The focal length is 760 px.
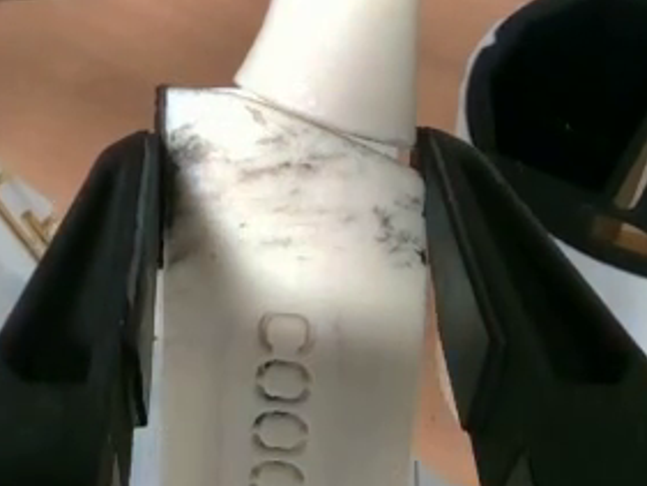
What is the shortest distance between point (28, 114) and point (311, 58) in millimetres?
524

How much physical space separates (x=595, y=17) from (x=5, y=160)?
451 mm

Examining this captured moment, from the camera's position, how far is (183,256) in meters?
0.140

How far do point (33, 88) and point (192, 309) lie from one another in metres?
0.538

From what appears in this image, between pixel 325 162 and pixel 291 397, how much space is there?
0.046m

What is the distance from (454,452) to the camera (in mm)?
389

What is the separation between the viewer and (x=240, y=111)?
0.448ft

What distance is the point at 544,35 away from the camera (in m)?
0.292

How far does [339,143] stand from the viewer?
0.445 ft

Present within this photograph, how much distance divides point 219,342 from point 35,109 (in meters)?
0.518

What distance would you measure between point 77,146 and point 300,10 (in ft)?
1.538

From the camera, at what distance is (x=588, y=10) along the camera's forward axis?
0.951ft

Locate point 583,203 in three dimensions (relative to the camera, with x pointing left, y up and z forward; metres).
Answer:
(-0.081, 0.013, 0.246)

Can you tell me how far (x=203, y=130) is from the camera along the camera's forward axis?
0.452 feet

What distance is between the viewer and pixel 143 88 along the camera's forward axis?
1.922 feet

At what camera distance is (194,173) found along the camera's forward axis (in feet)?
0.455

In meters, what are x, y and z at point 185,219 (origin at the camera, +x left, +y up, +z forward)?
(0.026, 0.004, 0.139)

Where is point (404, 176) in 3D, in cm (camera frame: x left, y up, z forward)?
(-1.4, 1.3, 14.0)
